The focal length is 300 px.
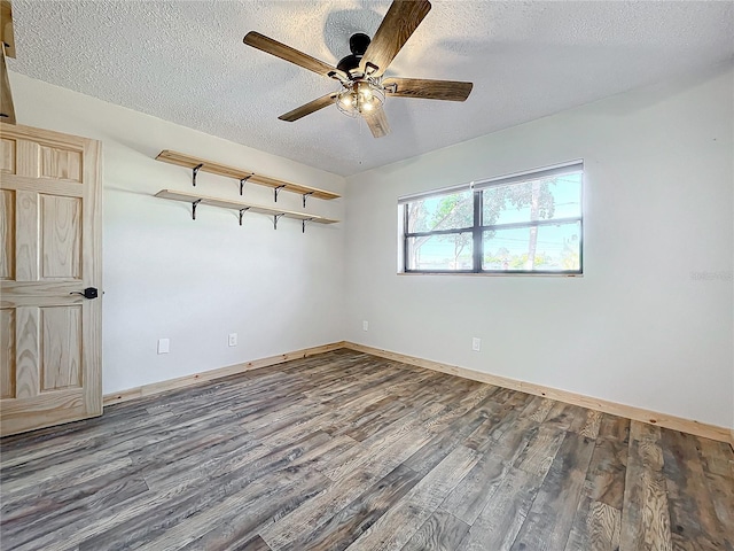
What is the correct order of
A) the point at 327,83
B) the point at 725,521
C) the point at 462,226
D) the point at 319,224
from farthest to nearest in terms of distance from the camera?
the point at 319,224
the point at 462,226
the point at 327,83
the point at 725,521

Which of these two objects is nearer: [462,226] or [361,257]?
[462,226]

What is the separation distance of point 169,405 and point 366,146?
3.02 meters

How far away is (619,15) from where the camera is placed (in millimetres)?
1570

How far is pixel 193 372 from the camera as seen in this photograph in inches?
113

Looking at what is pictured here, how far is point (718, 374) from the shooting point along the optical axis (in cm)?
196

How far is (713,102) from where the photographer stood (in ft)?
6.50

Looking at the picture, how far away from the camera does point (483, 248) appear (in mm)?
3076

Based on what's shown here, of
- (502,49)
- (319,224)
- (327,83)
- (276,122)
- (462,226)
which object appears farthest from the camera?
(319,224)

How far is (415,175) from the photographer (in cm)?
354

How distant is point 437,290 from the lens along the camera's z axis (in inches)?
132

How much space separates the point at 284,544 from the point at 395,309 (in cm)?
272

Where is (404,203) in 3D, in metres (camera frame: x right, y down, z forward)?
(0.46, -0.88, 3.69)

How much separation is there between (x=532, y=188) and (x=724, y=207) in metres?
1.20

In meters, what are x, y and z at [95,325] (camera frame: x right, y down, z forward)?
(-1.98, 0.36, 2.19)

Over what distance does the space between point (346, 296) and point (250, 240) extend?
61.5 inches

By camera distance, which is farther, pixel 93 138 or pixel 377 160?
pixel 377 160

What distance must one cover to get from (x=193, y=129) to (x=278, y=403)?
8.73 feet

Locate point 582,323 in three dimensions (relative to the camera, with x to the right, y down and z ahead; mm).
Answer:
(1757, 389, 2445)

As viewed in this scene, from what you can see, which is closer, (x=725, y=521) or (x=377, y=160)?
(x=725, y=521)

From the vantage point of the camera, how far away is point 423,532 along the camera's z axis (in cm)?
124

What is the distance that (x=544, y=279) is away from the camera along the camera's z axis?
2.62 metres

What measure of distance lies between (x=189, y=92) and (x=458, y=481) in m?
3.15
